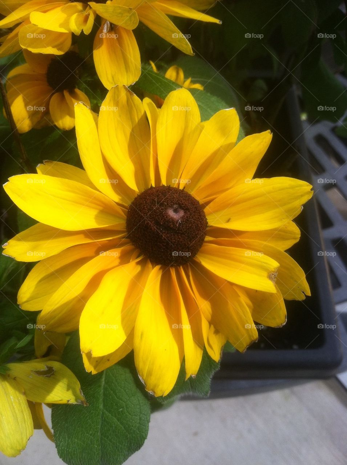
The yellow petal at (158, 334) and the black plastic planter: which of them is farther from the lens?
The black plastic planter
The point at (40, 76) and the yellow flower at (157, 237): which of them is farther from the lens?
The point at (40, 76)
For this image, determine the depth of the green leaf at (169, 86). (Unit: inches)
9.5 inches
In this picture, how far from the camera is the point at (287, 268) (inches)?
8.9 inches
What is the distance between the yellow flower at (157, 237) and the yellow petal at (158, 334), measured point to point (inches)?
1.4 inches
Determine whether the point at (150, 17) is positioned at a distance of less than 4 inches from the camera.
Nope
